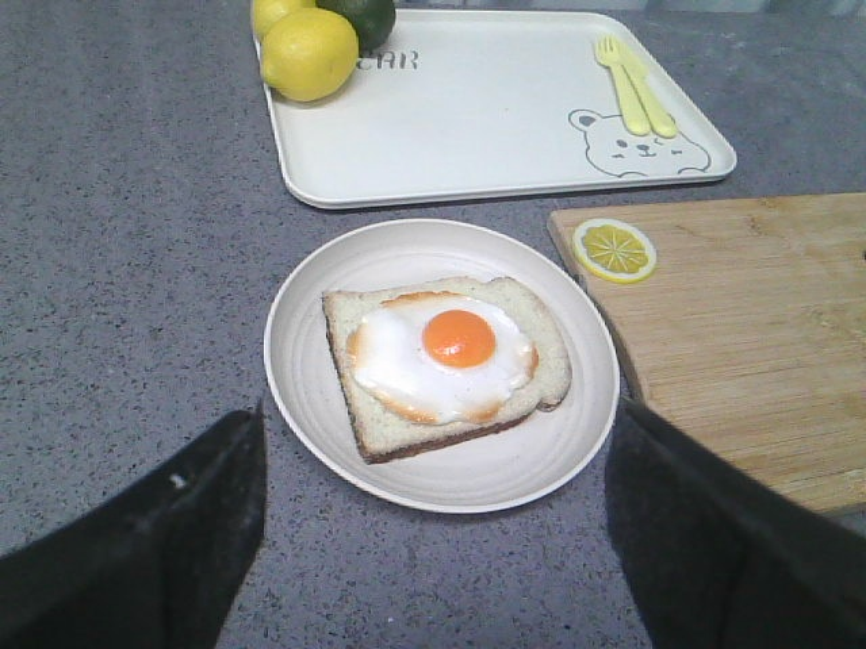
Working up from the photo's lower edge, would the lemon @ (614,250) be met sooner than the lime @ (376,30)?
yes

If someone accidentally deleted half the image and the lemon survived, which half went, right or left?
left

To move the view from the lemon over to the lime, should the camera pan right or left?
left

